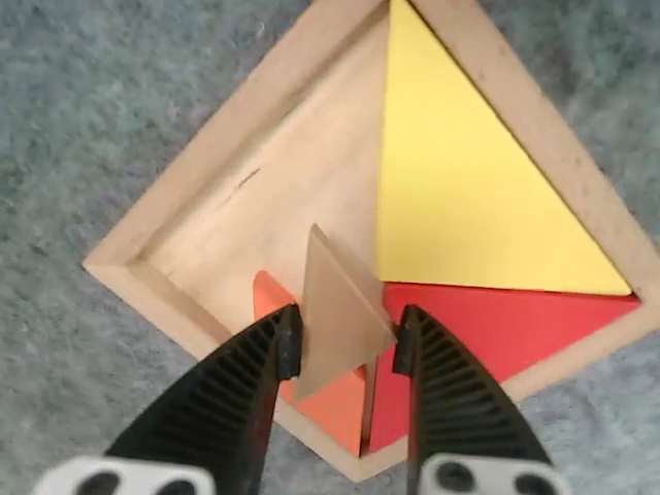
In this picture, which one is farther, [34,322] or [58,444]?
[58,444]

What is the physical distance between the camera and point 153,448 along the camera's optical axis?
0.262 ft

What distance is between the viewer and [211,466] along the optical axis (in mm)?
78

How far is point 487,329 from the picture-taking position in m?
0.143

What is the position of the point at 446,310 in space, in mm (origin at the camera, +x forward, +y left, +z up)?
(140, -36, -21)

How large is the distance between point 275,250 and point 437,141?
0.056 meters

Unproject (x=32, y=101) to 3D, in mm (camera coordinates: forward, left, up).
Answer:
(124, 77, 37)

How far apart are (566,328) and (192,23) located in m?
0.135

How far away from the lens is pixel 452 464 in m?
0.076

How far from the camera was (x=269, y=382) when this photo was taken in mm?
103

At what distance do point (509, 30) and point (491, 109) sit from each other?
1.9cm

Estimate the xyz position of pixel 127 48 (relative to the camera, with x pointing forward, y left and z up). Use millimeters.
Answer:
(117, 49, 48)

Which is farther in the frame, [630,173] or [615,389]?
[615,389]

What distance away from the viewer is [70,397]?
0.572ft

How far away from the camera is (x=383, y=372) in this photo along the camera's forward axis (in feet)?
0.503

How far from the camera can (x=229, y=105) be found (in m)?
0.116

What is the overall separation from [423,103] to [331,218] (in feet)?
0.132

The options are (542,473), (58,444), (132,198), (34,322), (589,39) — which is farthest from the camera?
(58,444)

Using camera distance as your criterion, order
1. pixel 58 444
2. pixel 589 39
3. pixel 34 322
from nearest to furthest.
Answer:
pixel 589 39 < pixel 34 322 < pixel 58 444

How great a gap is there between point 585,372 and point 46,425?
0.654 ft

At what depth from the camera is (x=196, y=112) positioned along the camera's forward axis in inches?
4.91

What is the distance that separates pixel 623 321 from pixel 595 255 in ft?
0.088

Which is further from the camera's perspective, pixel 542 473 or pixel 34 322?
pixel 34 322
